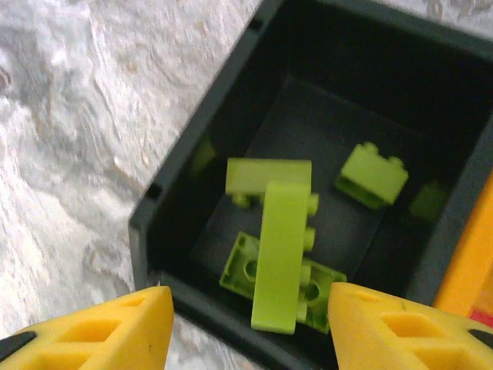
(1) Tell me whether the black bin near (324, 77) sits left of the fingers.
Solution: No.
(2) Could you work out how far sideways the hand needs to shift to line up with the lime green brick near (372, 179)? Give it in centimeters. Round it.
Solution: right: 7
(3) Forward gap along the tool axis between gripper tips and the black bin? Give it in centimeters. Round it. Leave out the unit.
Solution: 14
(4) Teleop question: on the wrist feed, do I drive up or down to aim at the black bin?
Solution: up
